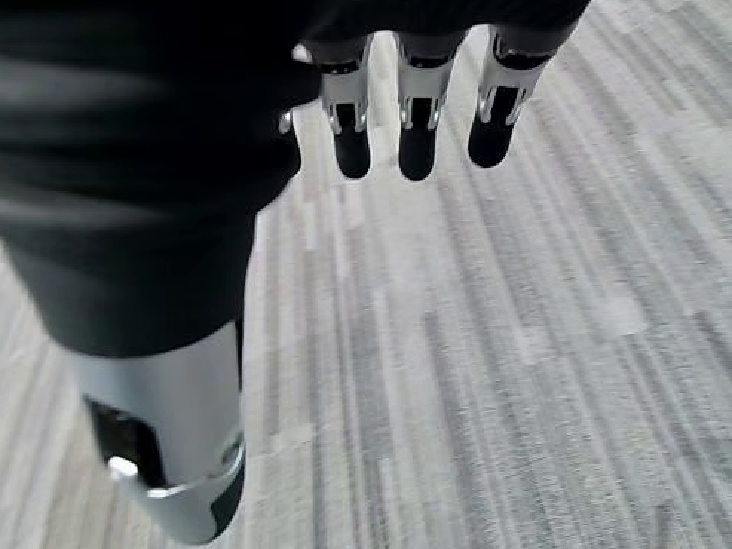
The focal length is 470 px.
measured depth of the surface at (478, 215)	68.5 cm.
distant one of the surface at (564, 517), the surface at (315, 25)	The surface at (564, 517).
which farther the surface at (597, 205) vs the surface at (616, 450)	The surface at (597, 205).
the surface at (591, 125)-the surface at (667, 298) closer to camera	The surface at (667, 298).
distance between the surface at (564, 517) and the surface at (616, 450)	8.4 cm.
